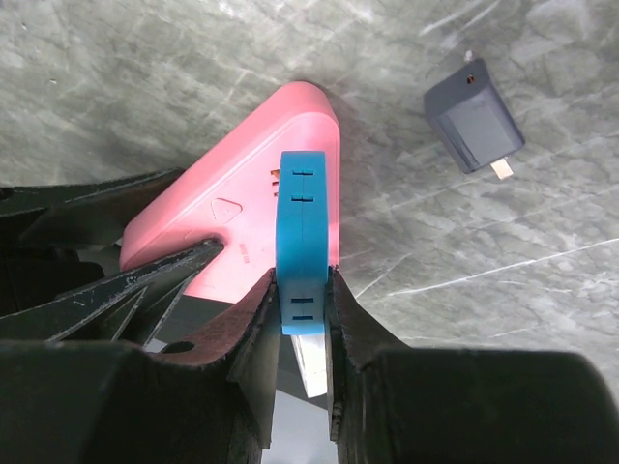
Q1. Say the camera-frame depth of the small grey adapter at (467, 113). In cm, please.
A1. About 14.8 cm from the camera.

